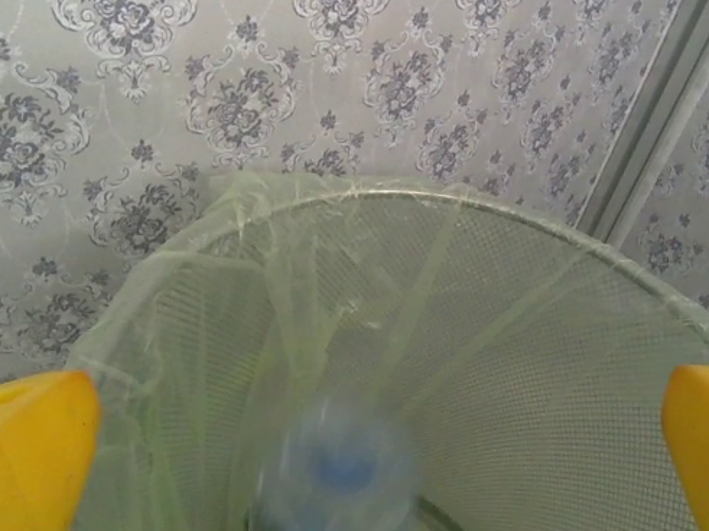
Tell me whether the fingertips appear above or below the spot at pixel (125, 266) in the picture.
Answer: below
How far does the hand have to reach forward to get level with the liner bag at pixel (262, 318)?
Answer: 0.155 meters
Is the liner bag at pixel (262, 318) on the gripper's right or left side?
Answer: left
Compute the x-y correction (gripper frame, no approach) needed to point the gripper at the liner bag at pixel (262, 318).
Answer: 0.056 meters left; 0.106 meters down
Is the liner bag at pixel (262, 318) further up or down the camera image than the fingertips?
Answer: up
